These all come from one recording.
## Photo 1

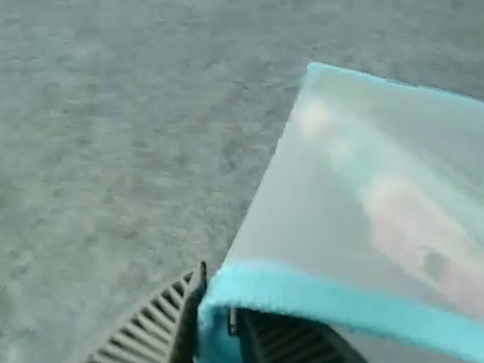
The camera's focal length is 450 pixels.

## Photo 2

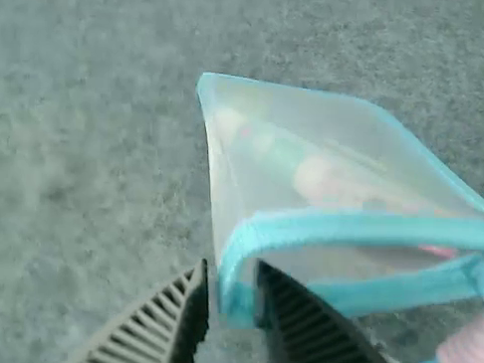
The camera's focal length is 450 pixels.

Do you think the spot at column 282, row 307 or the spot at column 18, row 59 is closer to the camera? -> the spot at column 282, row 307
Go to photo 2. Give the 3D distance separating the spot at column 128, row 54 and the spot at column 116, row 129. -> 5.8 cm
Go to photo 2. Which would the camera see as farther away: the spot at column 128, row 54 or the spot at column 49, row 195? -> the spot at column 128, row 54
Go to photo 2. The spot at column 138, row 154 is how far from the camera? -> 25.9 cm
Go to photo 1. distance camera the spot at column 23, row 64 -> 27.3 cm
